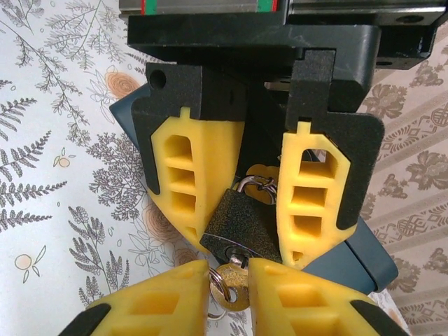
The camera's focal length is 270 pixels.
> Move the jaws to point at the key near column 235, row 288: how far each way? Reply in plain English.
Go 0.2 cm to the right and 0.8 cm down.
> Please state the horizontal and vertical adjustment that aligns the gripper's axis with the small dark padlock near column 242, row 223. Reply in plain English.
Adjust 0.5 cm to the right and 0.8 cm up.
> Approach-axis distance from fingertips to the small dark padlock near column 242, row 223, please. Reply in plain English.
Roughly 1.7 cm.
